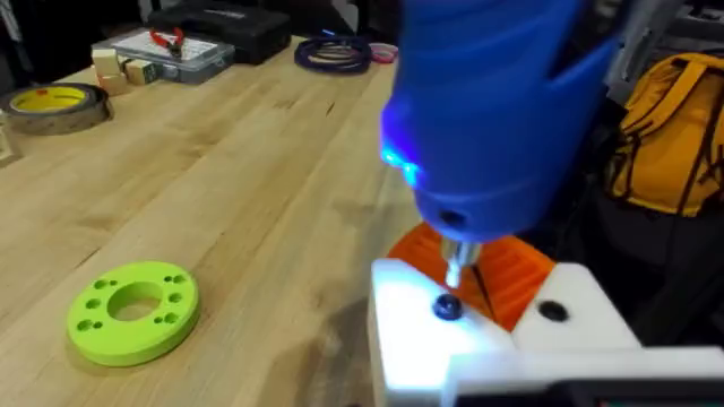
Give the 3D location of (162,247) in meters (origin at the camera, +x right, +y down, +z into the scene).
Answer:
(-0.183, 0.037, 0.384)

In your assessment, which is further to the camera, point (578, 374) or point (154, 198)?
point (154, 198)

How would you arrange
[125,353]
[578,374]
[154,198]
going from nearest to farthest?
[578,374] → [125,353] → [154,198]

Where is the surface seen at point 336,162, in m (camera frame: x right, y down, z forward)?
(-0.029, -0.059, 0.532)

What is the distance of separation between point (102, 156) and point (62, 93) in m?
0.155

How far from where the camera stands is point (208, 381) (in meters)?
0.288

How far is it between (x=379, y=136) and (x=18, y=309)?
44.8 centimetres

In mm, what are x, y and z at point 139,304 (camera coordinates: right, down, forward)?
(-176, 78, 330)

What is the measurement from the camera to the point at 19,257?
35.8 centimetres

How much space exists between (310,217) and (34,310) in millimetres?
244

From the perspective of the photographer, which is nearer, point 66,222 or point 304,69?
point 66,222

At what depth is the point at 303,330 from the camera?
32.8 centimetres

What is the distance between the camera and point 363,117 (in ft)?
2.123

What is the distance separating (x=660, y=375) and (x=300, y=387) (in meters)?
0.241

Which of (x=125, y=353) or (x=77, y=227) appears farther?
(x=77, y=227)

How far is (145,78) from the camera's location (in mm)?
656

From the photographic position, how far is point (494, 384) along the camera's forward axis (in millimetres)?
98

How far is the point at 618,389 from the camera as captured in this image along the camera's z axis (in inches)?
4.60

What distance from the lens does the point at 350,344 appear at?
323 millimetres

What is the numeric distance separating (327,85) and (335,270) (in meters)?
0.448

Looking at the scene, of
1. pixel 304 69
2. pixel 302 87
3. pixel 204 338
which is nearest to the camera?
pixel 204 338

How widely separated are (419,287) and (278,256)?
261 millimetres

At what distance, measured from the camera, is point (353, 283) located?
1.221 feet
